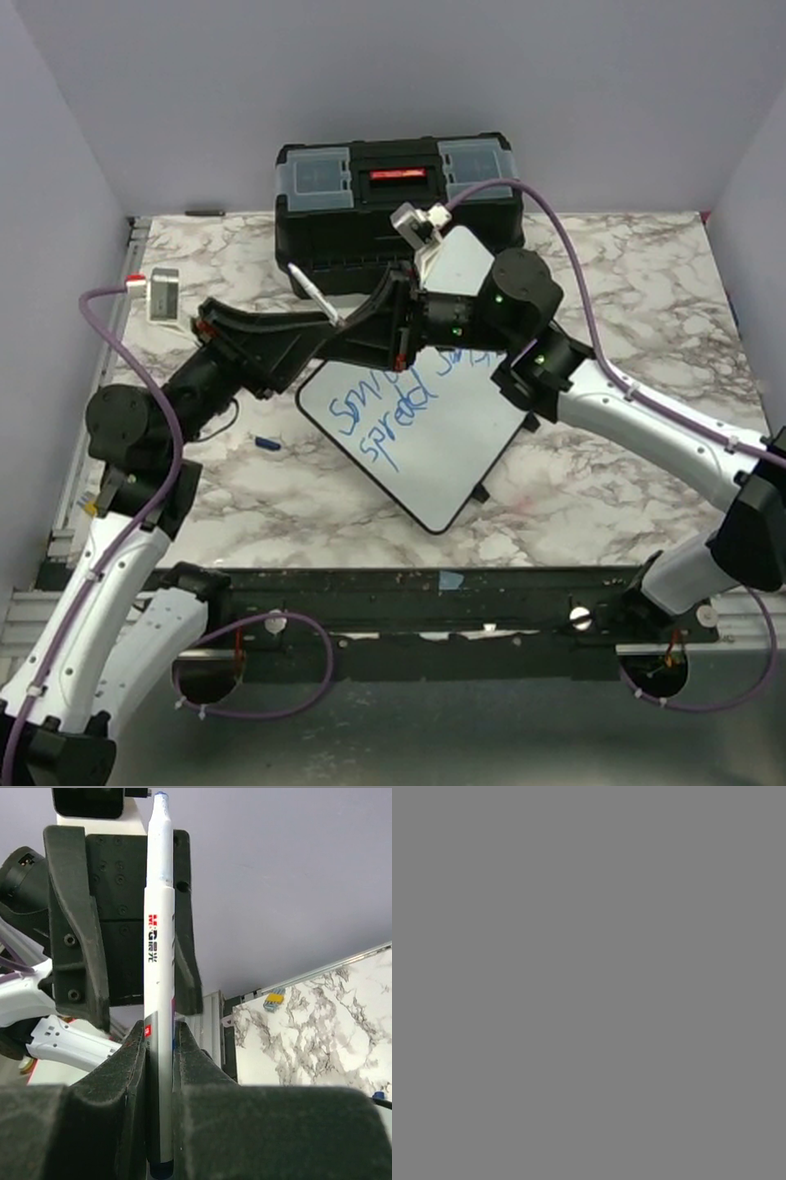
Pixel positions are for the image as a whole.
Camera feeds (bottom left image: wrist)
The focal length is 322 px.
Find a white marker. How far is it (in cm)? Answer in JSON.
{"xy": [159, 951], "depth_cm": 11.6}
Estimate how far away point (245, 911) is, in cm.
61.3
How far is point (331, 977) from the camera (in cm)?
60.8
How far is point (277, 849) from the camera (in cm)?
53.2
